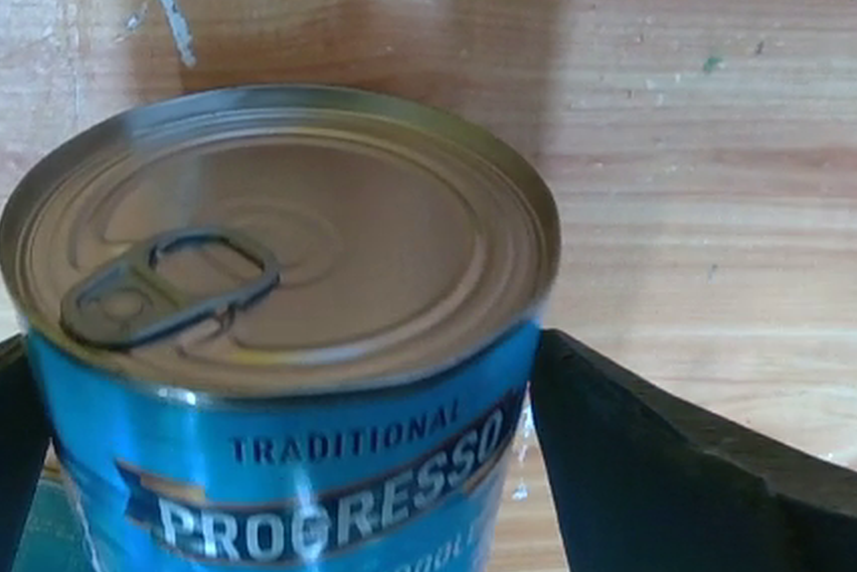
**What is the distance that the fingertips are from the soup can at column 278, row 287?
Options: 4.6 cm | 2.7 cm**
4.6 cm

